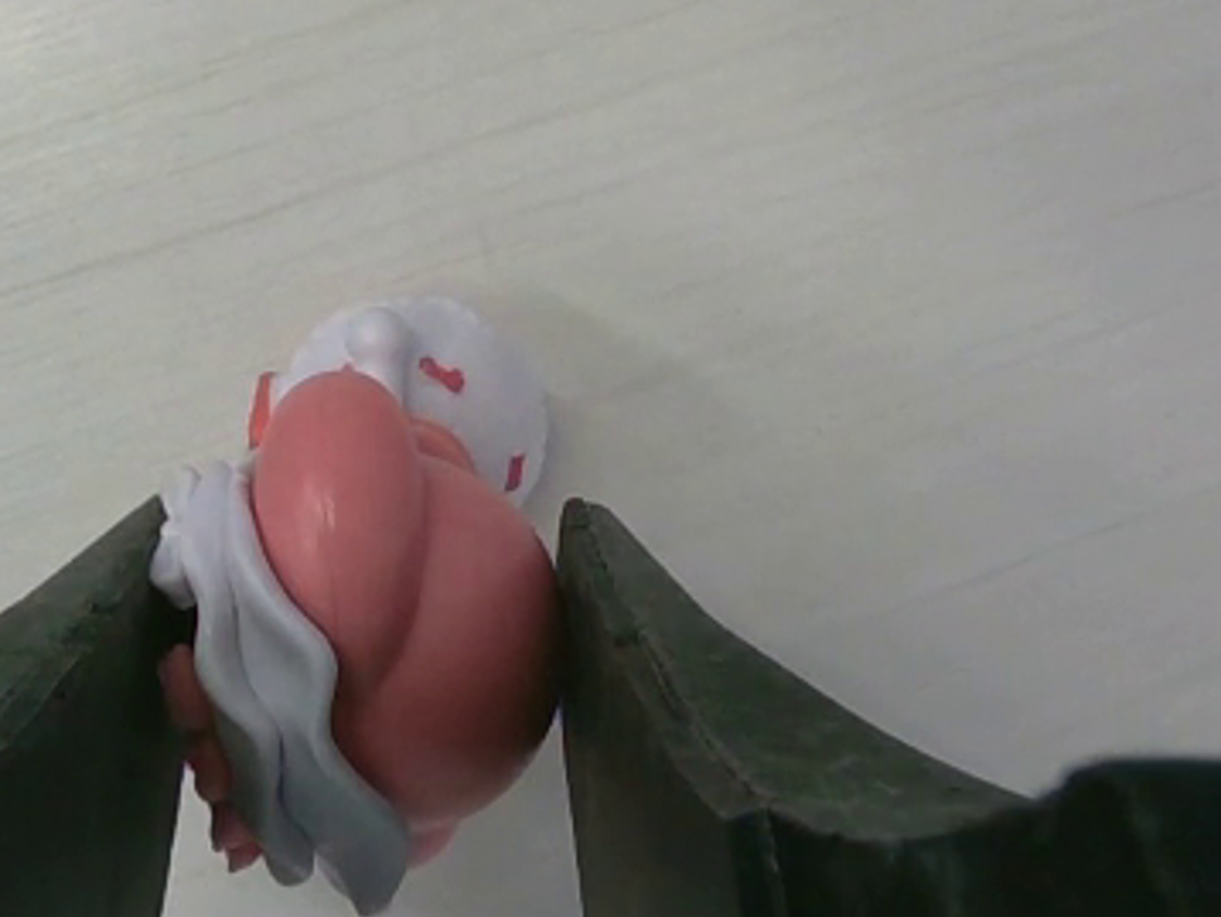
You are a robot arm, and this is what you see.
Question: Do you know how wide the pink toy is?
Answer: 34 mm

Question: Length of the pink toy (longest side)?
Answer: 64 mm

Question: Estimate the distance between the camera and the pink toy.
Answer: 123 mm

